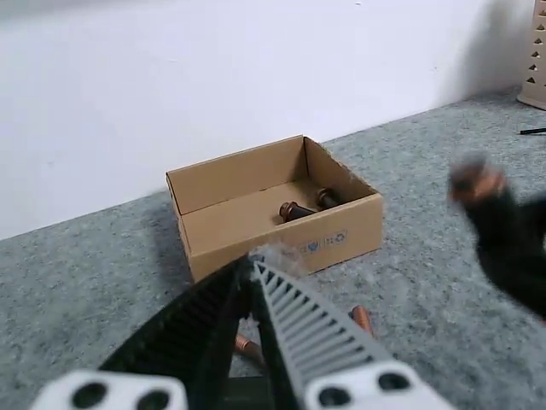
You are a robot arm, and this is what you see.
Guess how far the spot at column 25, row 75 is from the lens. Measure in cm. 36.7
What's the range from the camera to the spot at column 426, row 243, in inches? 12.2
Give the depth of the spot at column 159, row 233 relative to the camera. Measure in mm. 387
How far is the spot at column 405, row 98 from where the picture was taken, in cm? 52.7
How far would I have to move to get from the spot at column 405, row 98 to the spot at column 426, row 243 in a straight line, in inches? 11.2
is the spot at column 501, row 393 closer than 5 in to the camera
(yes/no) no
